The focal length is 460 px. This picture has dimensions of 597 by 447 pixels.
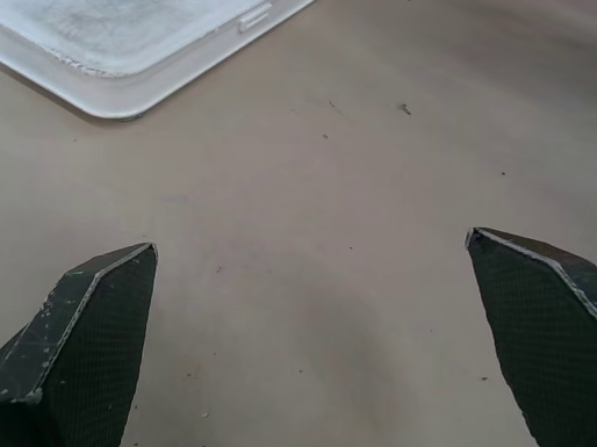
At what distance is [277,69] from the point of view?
0.241 meters

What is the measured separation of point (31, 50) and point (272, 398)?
0.165 meters

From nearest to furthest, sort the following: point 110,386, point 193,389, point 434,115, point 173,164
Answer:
1. point 110,386
2. point 193,389
3. point 173,164
4. point 434,115

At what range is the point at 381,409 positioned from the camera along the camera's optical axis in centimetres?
13.2

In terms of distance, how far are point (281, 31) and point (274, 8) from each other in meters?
0.018

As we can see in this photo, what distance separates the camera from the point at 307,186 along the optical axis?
18.9 cm

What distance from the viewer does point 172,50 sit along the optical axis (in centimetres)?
18.9

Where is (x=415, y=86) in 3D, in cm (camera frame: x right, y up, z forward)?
(6.3, 7.4, 25.2)

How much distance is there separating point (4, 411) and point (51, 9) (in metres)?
0.191

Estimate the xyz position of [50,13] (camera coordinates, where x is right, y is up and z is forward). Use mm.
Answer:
(-105, 89, 187)

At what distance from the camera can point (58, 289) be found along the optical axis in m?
0.069

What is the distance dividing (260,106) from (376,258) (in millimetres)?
97

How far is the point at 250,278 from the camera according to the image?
15.5 cm

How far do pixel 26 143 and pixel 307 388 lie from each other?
0.482 ft

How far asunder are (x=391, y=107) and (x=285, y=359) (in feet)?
0.489

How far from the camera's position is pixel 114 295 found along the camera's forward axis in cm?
7.5

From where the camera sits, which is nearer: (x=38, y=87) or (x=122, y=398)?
(x=122, y=398)

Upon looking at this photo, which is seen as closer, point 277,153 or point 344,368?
point 344,368

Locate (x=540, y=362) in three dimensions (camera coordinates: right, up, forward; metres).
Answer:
(0.040, -0.023, 0.077)

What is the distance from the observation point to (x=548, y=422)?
0.246 feet

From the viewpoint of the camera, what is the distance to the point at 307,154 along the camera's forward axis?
0.202 m

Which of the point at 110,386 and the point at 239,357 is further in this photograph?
the point at 239,357

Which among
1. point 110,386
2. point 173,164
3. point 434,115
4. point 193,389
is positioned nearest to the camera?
point 110,386
